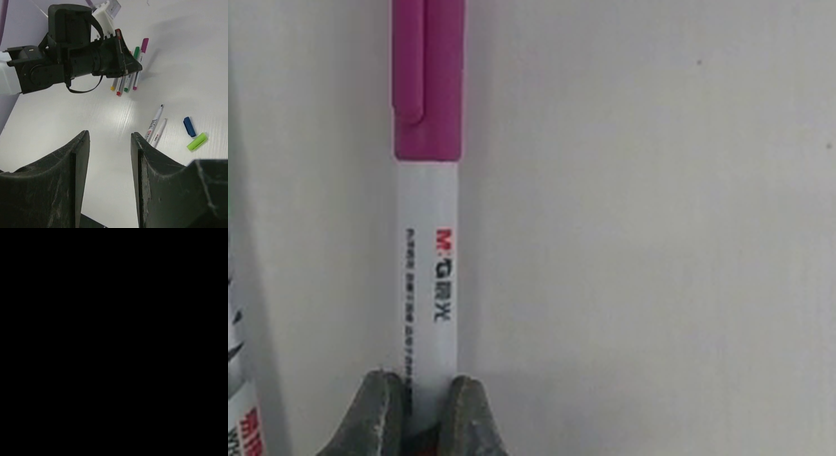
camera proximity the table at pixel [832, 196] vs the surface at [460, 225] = The surface at [460, 225].
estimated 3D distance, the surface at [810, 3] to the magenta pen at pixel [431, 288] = 92 mm.
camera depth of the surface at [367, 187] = 148 mm.
